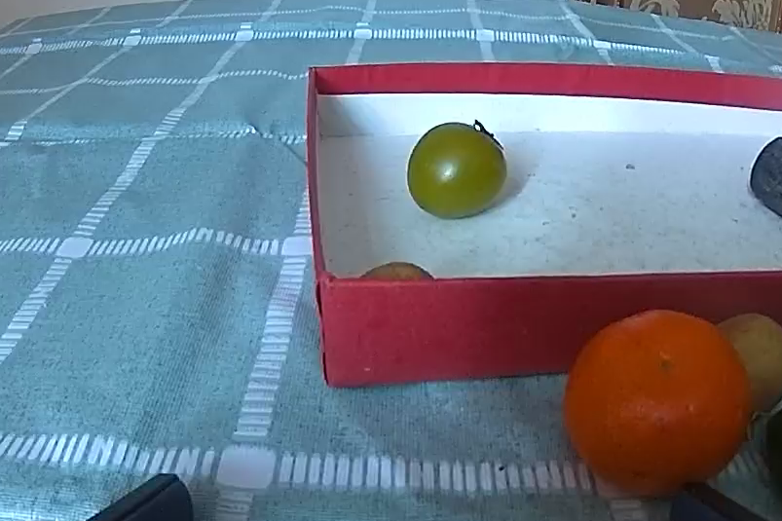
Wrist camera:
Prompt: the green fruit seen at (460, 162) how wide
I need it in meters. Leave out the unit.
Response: 0.035

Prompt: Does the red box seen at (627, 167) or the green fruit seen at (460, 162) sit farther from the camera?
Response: red box

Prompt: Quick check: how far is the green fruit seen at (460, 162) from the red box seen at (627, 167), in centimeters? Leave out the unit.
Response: 10.3

